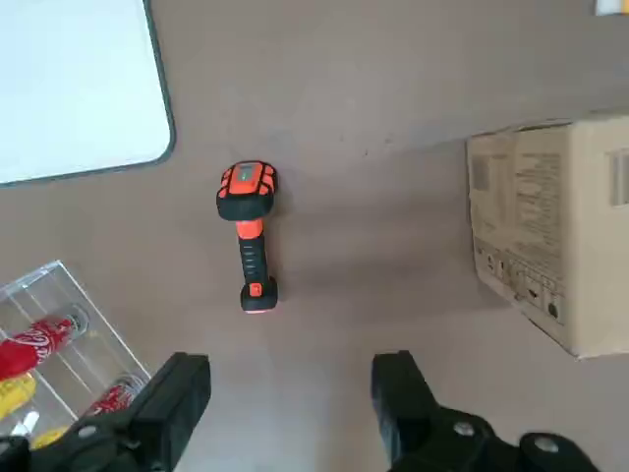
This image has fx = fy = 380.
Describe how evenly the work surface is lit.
Fairly even, with soft shadows
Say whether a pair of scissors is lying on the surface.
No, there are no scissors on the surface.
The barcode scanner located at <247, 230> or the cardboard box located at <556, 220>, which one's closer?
The cardboard box, by the look of it.
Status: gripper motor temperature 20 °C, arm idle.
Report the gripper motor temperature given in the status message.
20 °C
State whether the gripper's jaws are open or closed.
The gripper's jaws are open.
